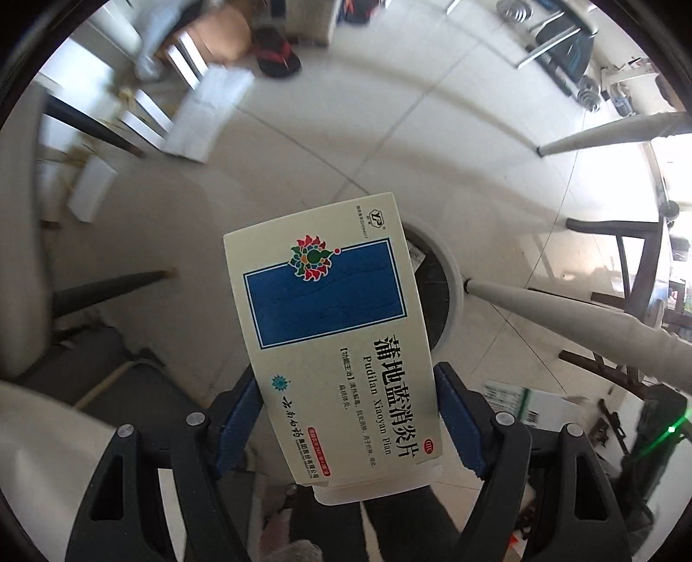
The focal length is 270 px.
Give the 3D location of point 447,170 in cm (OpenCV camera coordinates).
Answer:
(25.6, -31.5, 59.3)

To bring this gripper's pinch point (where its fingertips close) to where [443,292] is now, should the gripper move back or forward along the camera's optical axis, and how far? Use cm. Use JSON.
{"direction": "forward", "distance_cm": 23.4}

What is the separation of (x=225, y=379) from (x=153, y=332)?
23.0cm

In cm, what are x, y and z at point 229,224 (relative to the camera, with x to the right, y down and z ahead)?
(-26.4, -15.5, 53.8)

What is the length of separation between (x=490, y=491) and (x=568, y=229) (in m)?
1.05

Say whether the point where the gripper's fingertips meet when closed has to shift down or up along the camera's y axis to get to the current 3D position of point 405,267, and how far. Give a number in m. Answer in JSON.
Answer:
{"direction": "up", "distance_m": 0.046}

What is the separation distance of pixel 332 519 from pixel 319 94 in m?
0.89

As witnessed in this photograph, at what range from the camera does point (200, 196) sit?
51.3 cm

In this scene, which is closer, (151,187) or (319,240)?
(319,240)

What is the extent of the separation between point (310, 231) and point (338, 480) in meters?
0.12

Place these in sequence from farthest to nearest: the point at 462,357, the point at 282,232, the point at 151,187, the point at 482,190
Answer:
the point at 462,357
the point at 482,190
the point at 151,187
the point at 282,232

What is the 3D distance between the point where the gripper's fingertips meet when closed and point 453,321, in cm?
26.7

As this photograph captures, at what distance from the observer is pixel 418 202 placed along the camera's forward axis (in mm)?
597

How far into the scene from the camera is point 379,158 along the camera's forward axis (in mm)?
564

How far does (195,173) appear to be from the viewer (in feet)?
1.64

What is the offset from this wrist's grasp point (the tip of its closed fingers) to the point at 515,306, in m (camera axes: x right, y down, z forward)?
(0.348, -0.008, 0.339)

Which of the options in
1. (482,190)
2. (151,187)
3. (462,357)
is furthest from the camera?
(462,357)

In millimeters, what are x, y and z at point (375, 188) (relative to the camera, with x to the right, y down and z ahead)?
(63, -242, 575)

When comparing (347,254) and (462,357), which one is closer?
(347,254)

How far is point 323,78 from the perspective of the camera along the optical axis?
50.2 cm

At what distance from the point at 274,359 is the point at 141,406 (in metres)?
0.54

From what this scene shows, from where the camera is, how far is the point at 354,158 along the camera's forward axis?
0.56m

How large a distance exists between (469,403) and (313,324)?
0.226ft

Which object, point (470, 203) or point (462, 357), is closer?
point (470, 203)

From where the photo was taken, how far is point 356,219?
0.353ft

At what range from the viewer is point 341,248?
0.353 ft

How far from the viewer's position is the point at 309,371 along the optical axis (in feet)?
0.36
